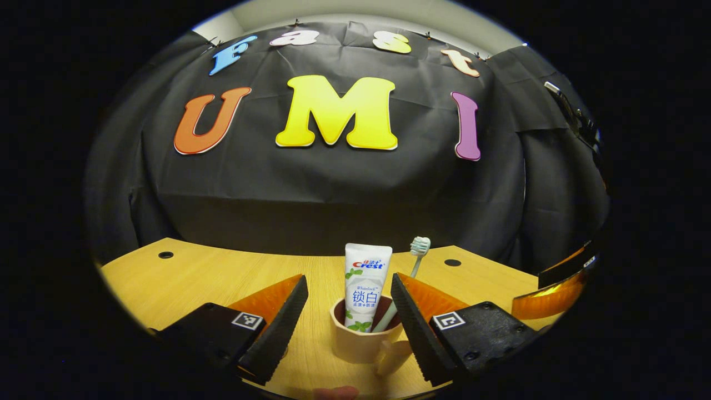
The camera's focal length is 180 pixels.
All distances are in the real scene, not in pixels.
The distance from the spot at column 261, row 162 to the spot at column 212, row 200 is 8 inches.
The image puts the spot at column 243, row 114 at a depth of 16 inches.
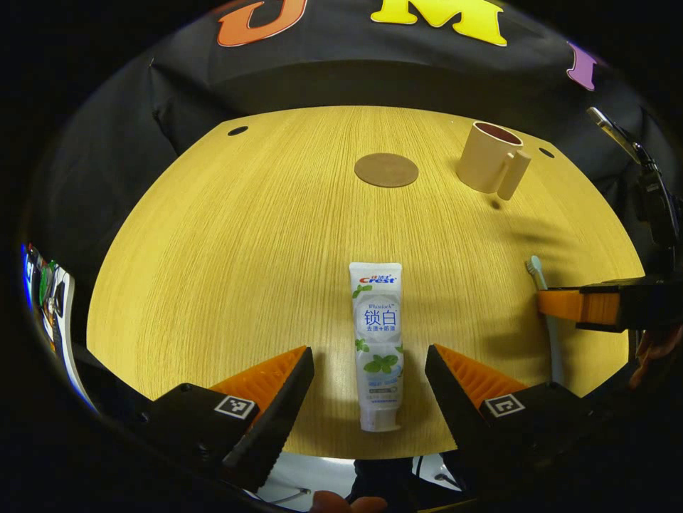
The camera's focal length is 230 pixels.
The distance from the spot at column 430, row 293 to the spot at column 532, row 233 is 7 inches.
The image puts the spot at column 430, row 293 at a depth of 7 inches.
